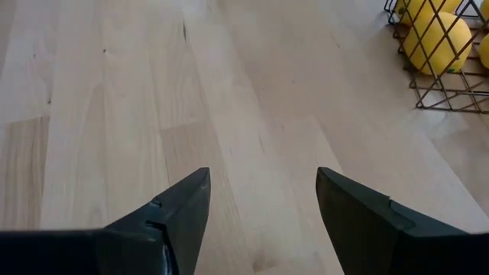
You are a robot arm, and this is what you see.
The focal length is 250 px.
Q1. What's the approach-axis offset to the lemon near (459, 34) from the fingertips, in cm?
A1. 15.0 cm

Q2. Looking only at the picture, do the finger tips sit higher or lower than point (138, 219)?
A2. higher

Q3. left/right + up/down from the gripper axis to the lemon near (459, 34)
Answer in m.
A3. right: 0.185 m, up: 0.065 m

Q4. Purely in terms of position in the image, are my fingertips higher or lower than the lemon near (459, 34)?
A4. lower

